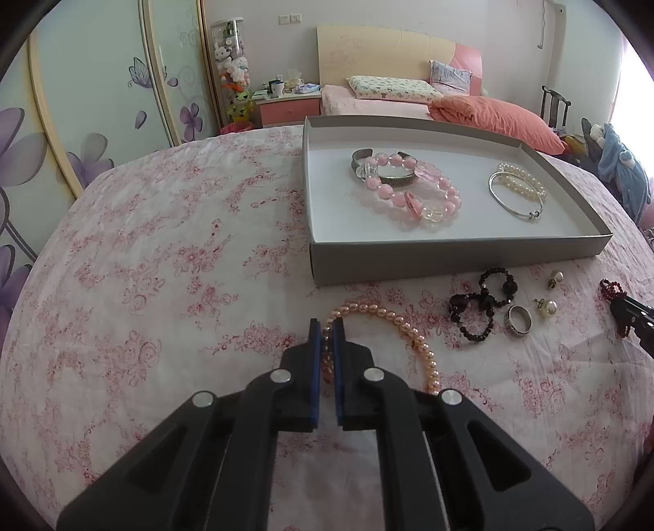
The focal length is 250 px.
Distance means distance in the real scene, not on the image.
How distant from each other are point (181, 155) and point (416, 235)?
0.323 meters

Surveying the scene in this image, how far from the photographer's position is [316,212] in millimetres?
186

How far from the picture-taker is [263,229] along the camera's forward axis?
17.9 cm

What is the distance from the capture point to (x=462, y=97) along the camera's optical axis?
95.6 centimetres

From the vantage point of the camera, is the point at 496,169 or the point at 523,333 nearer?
the point at 523,333

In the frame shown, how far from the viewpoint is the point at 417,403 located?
0.067m

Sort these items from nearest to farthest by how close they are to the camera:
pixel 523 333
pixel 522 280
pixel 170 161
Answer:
pixel 523 333, pixel 522 280, pixel 170 161

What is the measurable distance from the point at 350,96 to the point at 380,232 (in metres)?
1.689

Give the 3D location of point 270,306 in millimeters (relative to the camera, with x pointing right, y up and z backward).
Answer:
(-31, -22, -139)

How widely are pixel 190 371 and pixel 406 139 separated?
0.312m

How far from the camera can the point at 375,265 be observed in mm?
134

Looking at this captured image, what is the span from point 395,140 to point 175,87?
1535mm

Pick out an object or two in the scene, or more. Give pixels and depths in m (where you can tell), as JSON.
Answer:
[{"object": "pink pearl bracelet", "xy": [393, 327]}, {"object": "grey tray", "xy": [450, 257], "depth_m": 0.133}]

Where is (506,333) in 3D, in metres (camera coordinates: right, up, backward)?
(0.110, -0.041, -0.120)

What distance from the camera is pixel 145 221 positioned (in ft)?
0.642

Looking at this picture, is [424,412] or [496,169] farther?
[496,169]

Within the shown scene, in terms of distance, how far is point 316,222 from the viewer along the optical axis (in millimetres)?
179

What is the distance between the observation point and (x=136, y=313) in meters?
0.134
